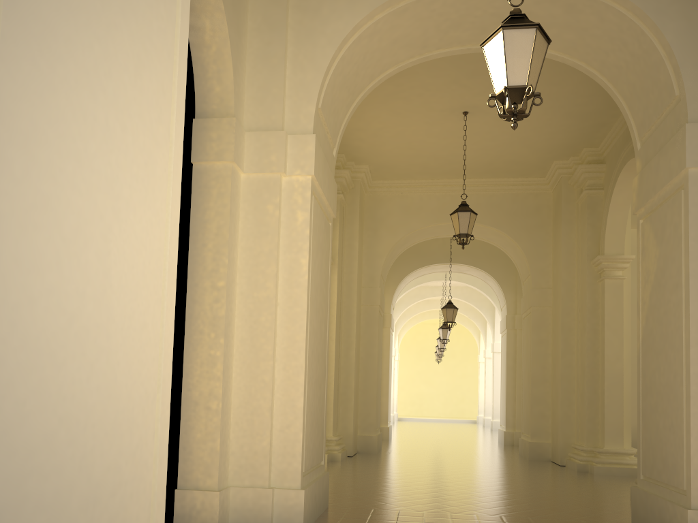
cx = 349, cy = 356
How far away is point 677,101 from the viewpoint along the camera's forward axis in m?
5.90

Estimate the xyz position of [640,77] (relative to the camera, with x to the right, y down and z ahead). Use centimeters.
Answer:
(313, -299, 640)

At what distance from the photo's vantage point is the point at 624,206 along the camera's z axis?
37.5 feet

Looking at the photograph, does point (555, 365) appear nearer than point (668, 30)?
No

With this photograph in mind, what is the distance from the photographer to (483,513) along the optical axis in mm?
7093

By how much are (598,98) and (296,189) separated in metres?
6.96

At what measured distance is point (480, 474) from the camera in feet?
35.3

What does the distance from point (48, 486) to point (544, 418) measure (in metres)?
13.1

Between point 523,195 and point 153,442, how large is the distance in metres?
13.3

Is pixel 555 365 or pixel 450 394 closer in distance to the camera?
pixel 555 365

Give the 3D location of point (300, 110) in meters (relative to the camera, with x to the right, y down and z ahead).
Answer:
(-0.50, -2.53, 6.14)

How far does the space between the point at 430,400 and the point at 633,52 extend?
1374 inches

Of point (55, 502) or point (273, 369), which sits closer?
point (55, 502)

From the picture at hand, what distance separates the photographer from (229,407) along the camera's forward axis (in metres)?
5.84

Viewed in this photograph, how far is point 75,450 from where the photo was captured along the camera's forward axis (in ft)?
6.86

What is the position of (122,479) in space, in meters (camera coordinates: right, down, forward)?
(-0.92, 0.50, 2.42)

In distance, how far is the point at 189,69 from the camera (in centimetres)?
570

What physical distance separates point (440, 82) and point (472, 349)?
1240 inches

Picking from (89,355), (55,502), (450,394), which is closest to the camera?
(55,502)

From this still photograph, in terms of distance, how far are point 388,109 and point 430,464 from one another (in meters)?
6.95

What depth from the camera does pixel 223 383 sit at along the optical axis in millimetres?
5655

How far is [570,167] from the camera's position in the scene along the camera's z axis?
42.7 feet

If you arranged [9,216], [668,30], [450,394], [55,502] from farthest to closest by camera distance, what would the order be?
[450,394] → [668,30] → [55,502] → [9,216]
